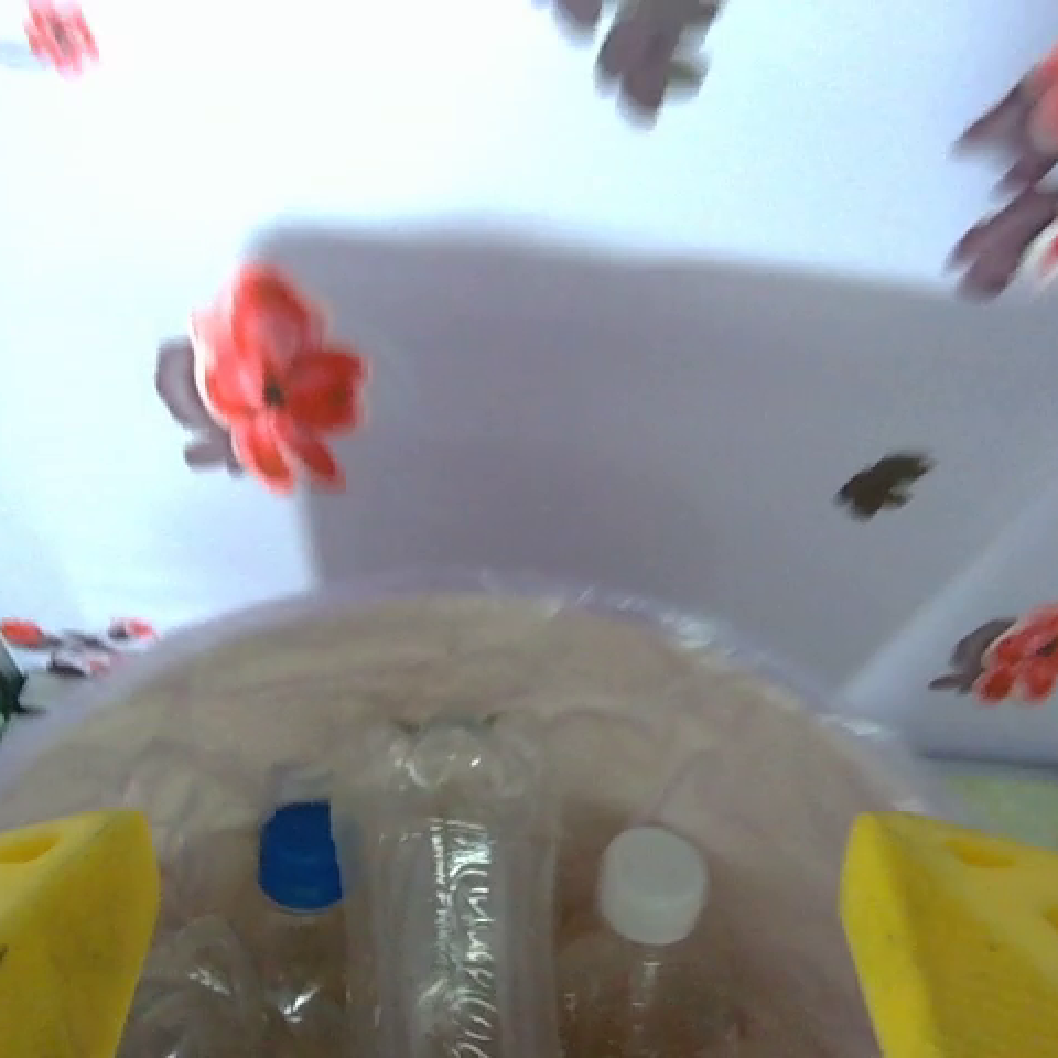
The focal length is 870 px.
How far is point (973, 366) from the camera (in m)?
0.33
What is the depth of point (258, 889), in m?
0.26
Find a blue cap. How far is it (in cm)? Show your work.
Location: (300, 856)
Edge pixels: (287, 803), (305, 914)
Apparent size = √((305 − 287)² + (914 − 803)²) = 112 px
True size ≈ 3.3 cm
Depth = focal length × true size ÷ apparent size = 870 × 3.3 ÷ 112 = 25.6 cm
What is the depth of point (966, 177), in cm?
27.2
